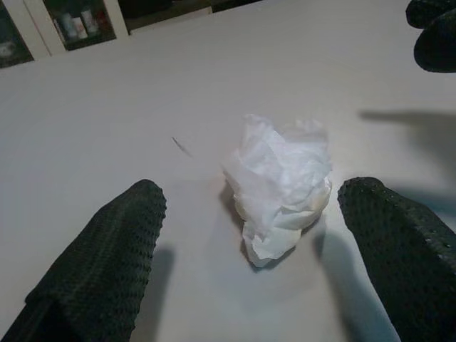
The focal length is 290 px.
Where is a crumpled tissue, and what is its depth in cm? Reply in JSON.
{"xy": [281, 185], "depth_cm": 11.6}
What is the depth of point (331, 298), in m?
0.111
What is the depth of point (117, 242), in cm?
6.7
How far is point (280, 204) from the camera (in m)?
0.115
